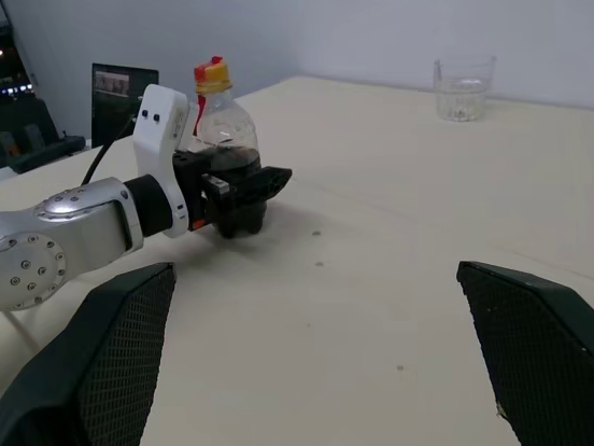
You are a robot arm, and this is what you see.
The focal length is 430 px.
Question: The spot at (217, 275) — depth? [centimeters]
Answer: 38 cm.

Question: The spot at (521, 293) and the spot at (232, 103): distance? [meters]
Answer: Best guess: 0.33 m.

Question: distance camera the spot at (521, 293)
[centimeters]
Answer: 8 cm.

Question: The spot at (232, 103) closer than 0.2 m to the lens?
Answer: No.

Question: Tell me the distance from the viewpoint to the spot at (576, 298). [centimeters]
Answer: It's roughly 8 cm from the lens.

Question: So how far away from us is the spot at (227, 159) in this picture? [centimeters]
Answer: The camera is 37 cm from the spot at (227, 159).

